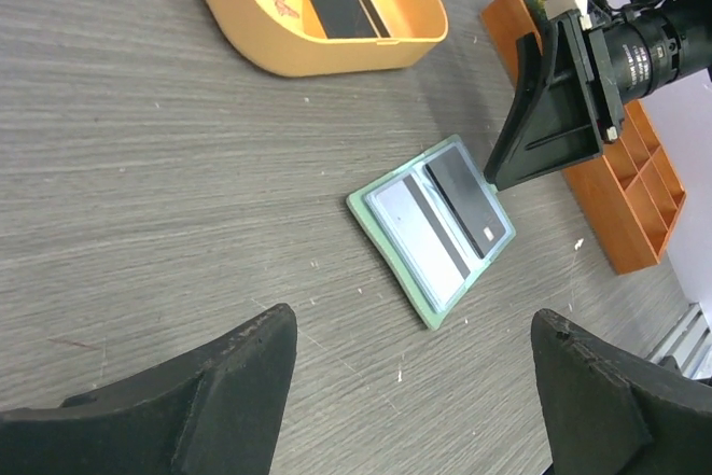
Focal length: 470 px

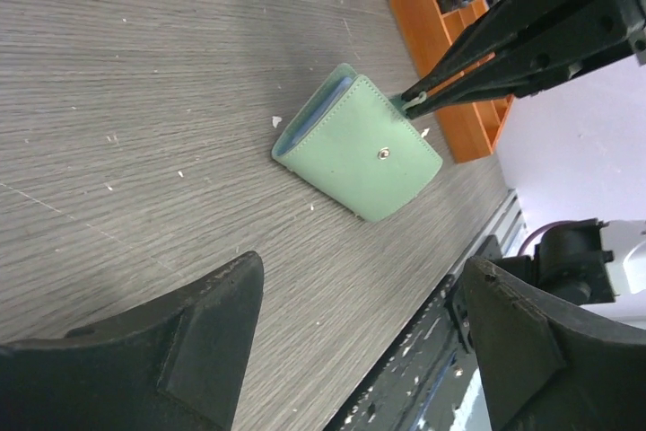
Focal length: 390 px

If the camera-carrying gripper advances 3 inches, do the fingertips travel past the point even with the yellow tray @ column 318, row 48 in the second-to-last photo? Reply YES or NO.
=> NO
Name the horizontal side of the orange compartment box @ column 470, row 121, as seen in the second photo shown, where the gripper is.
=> left
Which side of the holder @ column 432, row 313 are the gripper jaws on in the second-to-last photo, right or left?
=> left
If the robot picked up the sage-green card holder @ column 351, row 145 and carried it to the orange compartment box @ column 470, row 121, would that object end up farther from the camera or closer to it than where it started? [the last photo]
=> farther
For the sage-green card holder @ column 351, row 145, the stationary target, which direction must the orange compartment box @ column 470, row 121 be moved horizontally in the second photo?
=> left
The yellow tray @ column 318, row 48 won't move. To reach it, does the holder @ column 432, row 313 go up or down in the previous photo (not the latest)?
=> up
